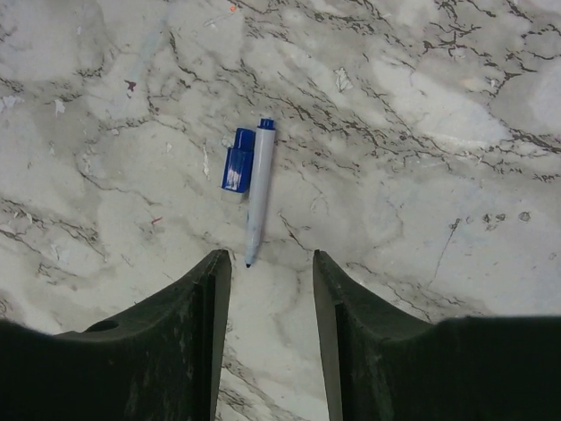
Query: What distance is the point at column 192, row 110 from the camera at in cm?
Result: About 19.1 centimeters
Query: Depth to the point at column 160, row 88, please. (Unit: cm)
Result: About 19.0 centimeters
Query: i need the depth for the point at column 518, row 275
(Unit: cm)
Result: About 19.4 centimeters
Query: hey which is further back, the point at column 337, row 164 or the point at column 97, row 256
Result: The point at column 97, row 256
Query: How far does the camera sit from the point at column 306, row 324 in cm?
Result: About 22.0 centimeters
